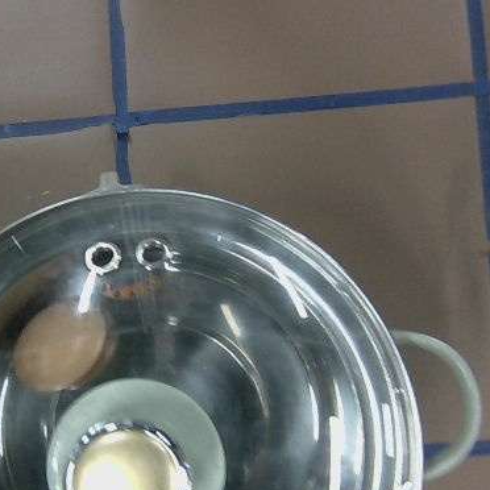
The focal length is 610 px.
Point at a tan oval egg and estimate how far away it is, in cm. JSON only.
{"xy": [59, 348], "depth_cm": 34.5}
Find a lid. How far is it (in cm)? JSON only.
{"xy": [117, 411], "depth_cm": 22.4}
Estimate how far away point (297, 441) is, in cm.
34.1
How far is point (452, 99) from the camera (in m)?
0.405
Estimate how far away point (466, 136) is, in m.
0.404
